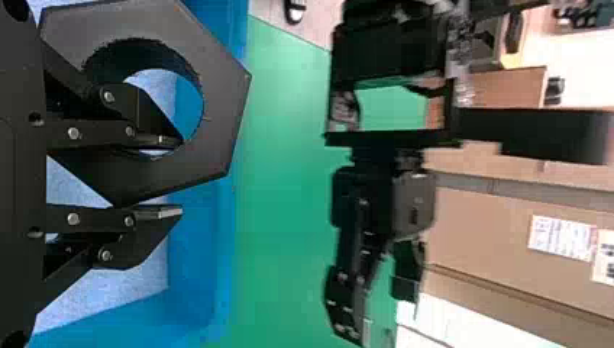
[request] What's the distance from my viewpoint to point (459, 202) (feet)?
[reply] Roughly 7 feet
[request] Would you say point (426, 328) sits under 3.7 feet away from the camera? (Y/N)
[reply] N
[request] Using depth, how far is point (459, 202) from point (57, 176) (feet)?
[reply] Roughly 8 feet
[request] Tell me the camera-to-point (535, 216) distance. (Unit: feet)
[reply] Roughly 6 feet
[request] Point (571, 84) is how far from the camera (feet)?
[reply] Roughly 7 feet
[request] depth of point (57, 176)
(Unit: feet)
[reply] Roughly 1 foot
